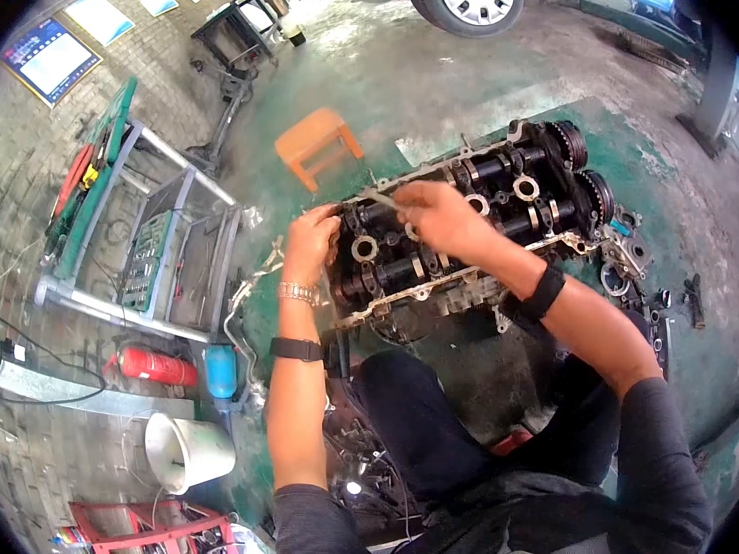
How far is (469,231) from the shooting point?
0.816 ft

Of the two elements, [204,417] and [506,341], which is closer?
[506,341]

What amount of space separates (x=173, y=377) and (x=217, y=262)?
0.552 m

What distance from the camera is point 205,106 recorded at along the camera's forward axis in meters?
1.835

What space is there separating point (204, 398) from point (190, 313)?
396 mm

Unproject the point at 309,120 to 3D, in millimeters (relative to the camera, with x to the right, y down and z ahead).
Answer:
(-272, -716, 1140)

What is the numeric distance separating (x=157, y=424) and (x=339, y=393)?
68.7 centimetres

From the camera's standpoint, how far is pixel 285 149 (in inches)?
43.05

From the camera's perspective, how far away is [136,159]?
1201mm

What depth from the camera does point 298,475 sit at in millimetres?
261

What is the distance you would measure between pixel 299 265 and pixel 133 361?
1055mm

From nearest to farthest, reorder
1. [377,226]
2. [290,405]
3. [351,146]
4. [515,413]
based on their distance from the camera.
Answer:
[290,405]
[377,226]
[515,413]
[351,146]

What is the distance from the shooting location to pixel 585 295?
0.213m

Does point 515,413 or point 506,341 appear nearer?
point 515,413

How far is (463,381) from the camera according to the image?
78.1 cm

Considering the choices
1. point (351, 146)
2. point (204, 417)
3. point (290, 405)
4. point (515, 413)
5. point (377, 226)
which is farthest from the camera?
point (351, 146)

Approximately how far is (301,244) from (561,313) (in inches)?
12.16

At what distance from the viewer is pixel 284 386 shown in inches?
12.35

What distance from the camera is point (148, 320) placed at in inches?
29.34

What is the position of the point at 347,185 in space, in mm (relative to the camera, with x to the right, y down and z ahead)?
(-94, -403, 1197)

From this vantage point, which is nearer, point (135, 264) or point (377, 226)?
point (377, 226)

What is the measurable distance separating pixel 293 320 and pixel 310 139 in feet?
3.245

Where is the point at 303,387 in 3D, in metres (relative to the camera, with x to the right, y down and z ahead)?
(-0.078, 0.131, 0.314)
